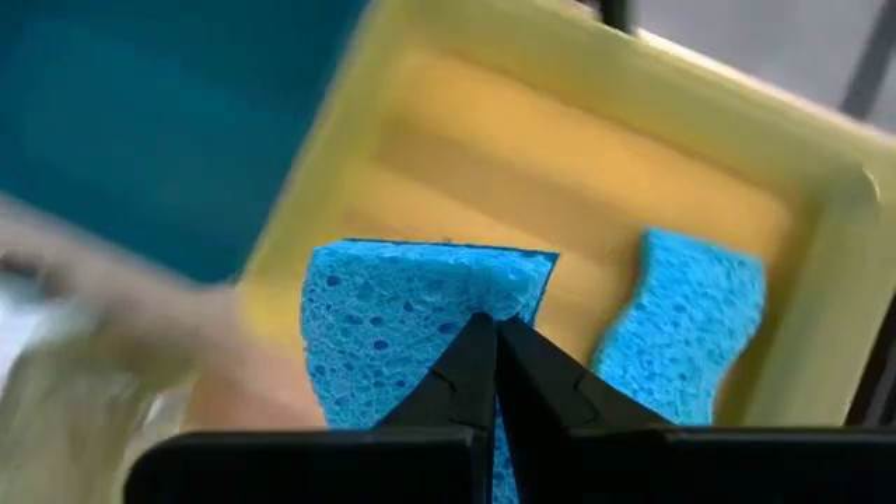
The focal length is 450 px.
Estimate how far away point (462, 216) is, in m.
0.258
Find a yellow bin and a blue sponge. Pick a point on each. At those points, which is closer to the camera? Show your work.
Yellow bin: pixel (518, 130), depth ≈ 26.1 cm
Blue sponge: pixel (676, 340), depth ≈ 23.4 cm
Compare the depths: 23.4 < 26.1
Closer: blue sponge
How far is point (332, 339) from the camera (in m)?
0.120
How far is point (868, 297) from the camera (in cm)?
19.1
